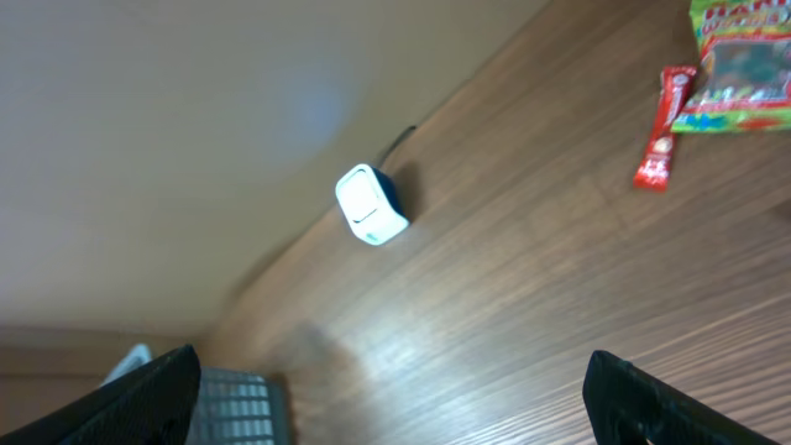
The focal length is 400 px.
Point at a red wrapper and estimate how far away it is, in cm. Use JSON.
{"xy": [651, 174], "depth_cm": 46.8}
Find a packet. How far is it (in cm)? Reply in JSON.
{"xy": [739, 103], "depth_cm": 41.3}
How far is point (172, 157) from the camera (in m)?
0.658
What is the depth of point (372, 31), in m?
0.588
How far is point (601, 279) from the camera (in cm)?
48.5
